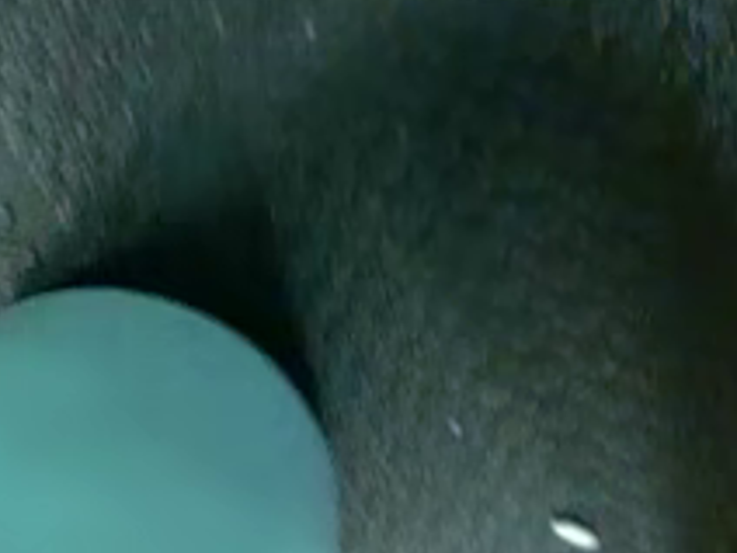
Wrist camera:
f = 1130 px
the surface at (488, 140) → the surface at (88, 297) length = 5 cm
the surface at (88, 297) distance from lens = 14 cm
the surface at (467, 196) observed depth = 13 cm
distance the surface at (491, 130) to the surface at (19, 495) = 6 cm
